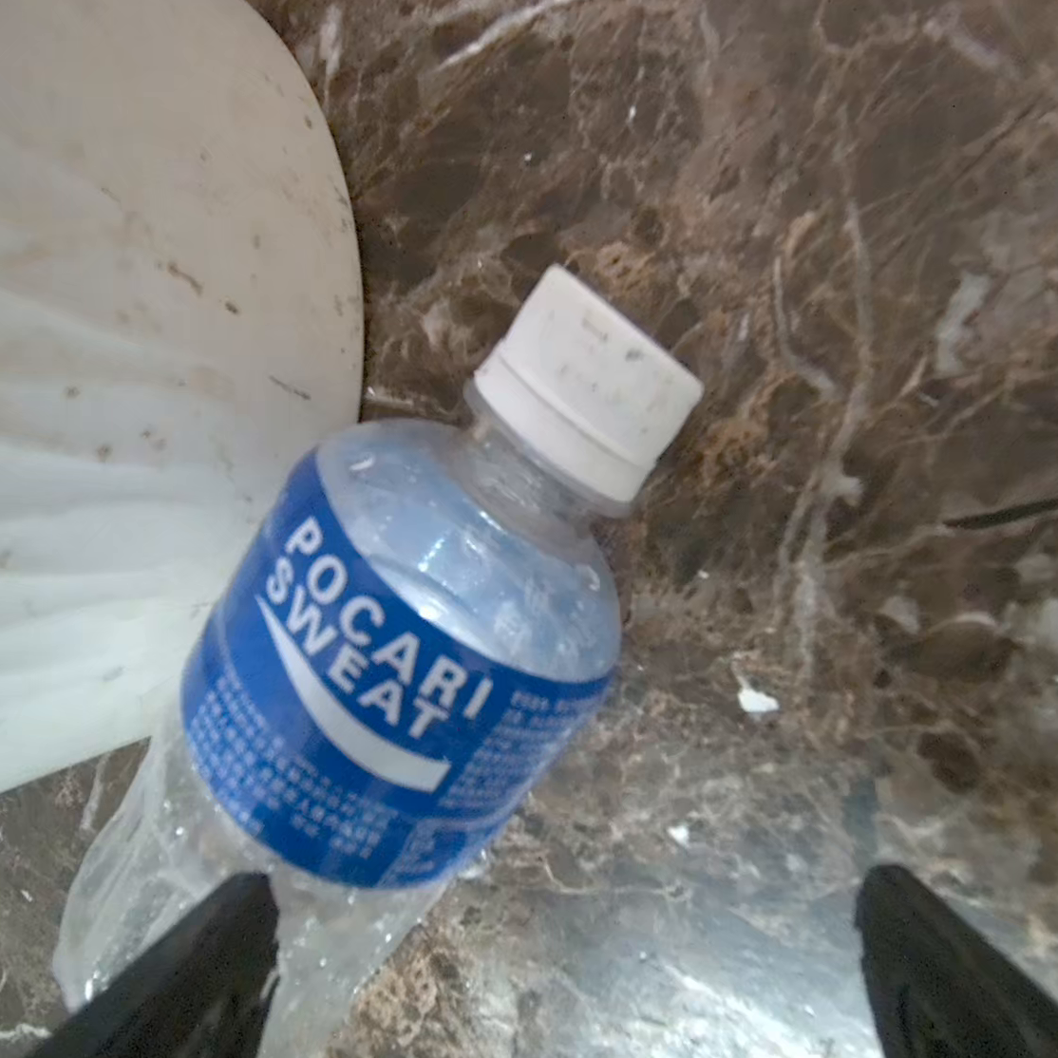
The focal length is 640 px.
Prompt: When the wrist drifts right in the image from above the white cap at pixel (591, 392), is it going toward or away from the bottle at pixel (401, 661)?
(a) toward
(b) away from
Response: (b) away from

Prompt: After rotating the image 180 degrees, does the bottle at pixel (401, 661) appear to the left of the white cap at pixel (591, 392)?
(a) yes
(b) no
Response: (b) no

